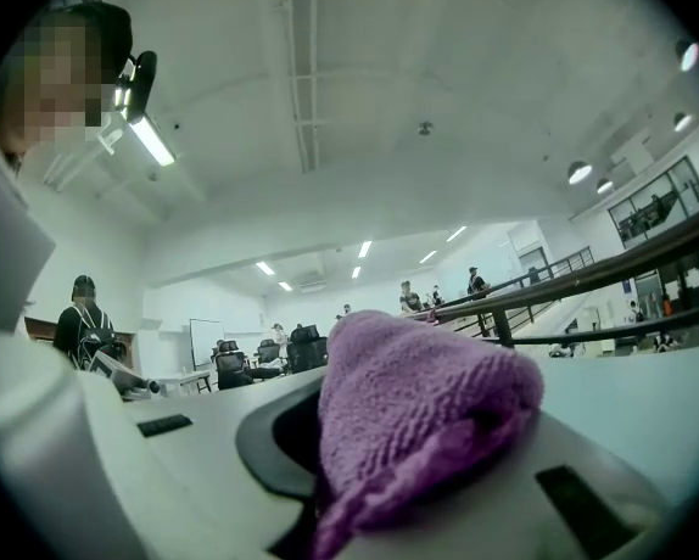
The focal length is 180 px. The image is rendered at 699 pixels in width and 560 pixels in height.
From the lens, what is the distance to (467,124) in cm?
218.3

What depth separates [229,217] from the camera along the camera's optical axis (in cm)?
240.6

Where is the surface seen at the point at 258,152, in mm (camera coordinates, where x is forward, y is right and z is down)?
(2156, -1315, -1811)

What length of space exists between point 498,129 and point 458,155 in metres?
0.96

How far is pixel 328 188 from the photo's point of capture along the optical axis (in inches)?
102.60

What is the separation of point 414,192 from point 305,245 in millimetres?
1937

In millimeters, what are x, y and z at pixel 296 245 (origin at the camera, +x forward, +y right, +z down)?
(2408, -719, -467)

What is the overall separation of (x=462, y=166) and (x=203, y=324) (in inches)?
244.42

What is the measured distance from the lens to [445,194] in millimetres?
2755

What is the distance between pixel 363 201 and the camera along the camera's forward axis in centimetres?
261.9

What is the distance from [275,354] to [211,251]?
108.09 inches

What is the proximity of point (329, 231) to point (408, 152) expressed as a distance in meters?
2.14

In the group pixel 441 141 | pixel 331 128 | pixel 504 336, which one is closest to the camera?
pixel 504 336

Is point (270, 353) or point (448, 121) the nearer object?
point (448, 121)

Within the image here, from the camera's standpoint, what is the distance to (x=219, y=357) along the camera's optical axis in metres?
2.69

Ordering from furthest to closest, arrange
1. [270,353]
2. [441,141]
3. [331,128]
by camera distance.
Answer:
[270,353], [441,141], [331,128]

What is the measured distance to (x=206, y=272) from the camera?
2.30m

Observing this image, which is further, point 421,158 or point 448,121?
point 421,158

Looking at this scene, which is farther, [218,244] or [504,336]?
[218,244]

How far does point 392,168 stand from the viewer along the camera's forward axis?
2.74 meters

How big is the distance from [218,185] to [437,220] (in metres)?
3.60

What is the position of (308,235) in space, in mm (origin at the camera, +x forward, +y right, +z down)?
(2453, -564, -610)

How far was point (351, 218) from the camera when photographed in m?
2.56
